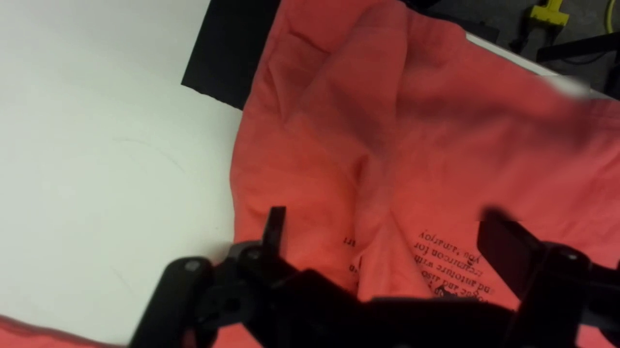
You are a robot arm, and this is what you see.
Work out how far the spot at (176, 81) is from the camera's viewpoint. A rough figure will do.
Answer: 24 cm
Is the spot at (478, 289) more distant from the camera than 58 cm? Reply YES or NO.
Answer: NO
What is the true 3D distance from the spot at (226, 308) to the spot at (478, 289)? A rough figure will do.
Answer: 21 cm
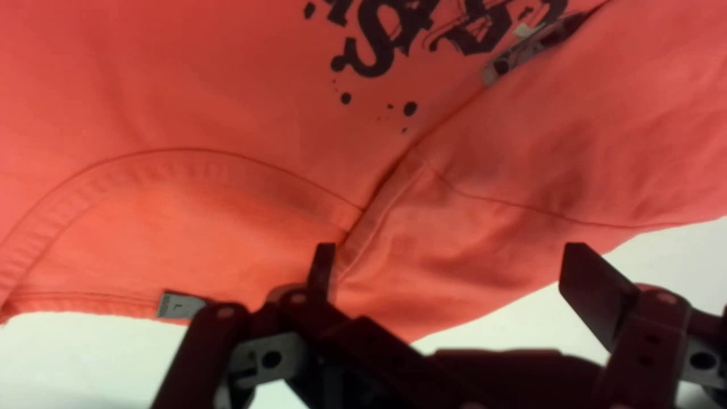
Work out how far the spot at (534, 387) is from the camera's viewpoint. A rough figure will do.
Answer: 9 cm
Is the spot at (90, 289) more distant from the camera than 50 cm? Reply YES or NO.
Answer: NO
What is the true 3D distance from the spot at (107, 237) to the spot at (534, 387)? A rough figure will do.
Answer: 16 cm
